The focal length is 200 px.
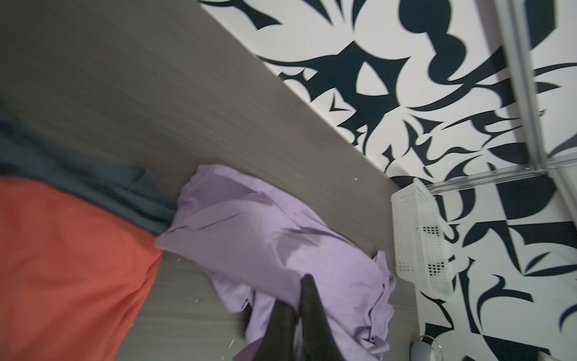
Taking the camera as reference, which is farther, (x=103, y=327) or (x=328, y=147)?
(x=328, y=147)

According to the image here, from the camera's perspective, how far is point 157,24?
13.16 inches

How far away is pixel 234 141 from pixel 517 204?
3.035 feet

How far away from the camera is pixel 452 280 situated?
72.4 centimetres

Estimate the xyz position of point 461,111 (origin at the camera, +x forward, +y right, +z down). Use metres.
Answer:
(0.564, 0.462, -0.160)

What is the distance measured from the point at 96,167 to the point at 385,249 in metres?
0.718

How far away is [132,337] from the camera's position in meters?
0.227

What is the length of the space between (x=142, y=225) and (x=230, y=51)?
1.169ft

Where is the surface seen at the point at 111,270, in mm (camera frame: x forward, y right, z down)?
(191, -175, 87)

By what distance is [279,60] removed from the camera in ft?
1.676

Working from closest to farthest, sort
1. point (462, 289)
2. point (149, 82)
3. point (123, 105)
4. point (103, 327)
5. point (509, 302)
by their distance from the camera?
point (103, 327) → point (123, 105) → point (149, 82) → point (509, 302) → point (462, 289)

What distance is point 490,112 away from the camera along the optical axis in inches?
21.70

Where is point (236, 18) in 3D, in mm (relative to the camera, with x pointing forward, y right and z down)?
(444, -133, -318)

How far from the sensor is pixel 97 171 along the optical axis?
238 millimetres

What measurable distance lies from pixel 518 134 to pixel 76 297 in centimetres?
96.7

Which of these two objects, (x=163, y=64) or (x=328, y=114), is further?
(x=328, y=114)

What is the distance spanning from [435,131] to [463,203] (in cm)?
35.7

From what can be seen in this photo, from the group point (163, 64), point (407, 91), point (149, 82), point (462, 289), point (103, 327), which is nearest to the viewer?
point (103, 327)

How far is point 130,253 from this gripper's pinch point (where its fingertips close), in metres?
0.199

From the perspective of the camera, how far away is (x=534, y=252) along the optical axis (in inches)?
24.01

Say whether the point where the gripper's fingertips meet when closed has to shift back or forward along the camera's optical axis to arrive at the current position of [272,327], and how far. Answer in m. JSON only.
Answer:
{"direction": "back", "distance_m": 0.031}

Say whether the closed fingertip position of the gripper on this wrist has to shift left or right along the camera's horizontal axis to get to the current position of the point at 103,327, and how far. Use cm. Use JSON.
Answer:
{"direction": "left", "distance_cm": 17.1}

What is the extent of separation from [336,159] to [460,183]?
23.07 inches

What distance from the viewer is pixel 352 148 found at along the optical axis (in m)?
0.680

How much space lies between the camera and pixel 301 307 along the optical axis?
73 mm

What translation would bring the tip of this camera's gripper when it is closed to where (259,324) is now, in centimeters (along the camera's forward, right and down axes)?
(21.2, -5.5, 16.4)

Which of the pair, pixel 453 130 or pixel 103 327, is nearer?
pixel 103 327
